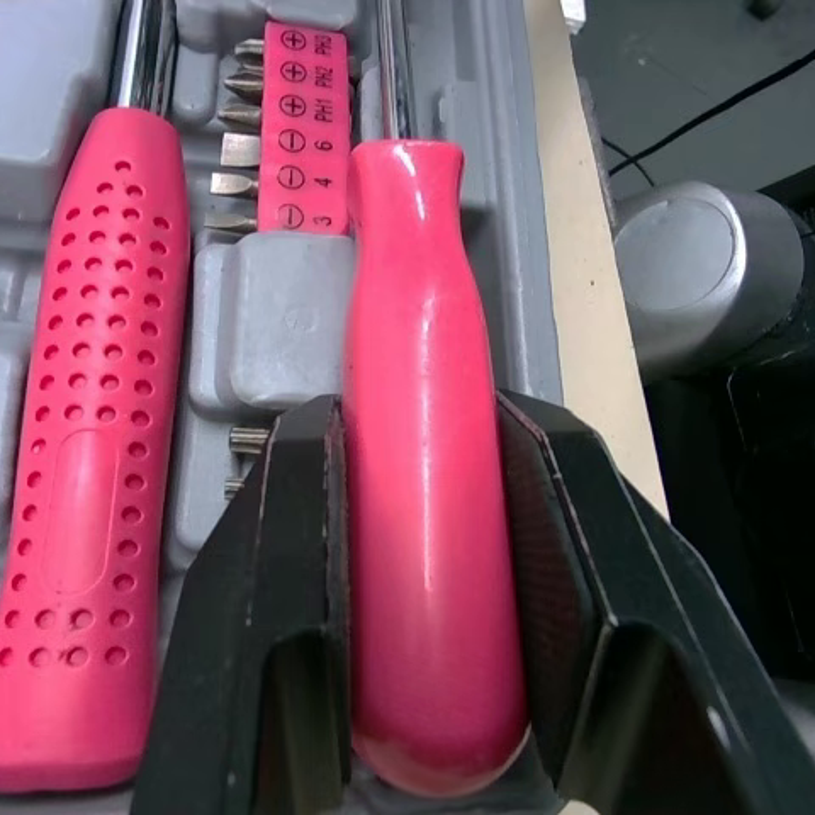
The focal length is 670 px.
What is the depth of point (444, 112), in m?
0.124
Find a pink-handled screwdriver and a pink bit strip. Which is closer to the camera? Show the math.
Pink-handled screwdriver: pixel (415, 306), depth ≈ 8.7 cm
Pink bit strip: pixel (304, 128), depth ≈ 11.9 cm
Comparison: 8.7 < 11.9
Closer: pink-handled screwdriver
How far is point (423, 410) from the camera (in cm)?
8.0
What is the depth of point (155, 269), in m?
0.104
